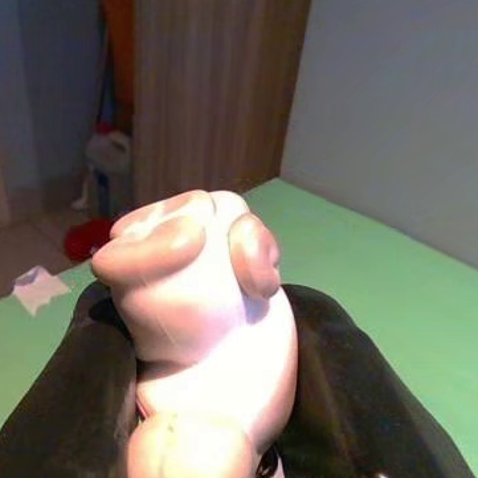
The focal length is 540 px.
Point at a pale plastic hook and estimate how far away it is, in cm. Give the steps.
Position in the image: (195, 384)
Edges: (144, 364), (297, 341)
Span in the image = √((297 - 144)² + (364 - 341)²) = 155 px
True span ≈ 2.2 cm
Depth = focal length · true span / span in the image = 540 · 2.2 / 155 = 7.7 cm
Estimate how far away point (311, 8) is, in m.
0.560
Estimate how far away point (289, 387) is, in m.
0.073
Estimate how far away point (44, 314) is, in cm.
48.4
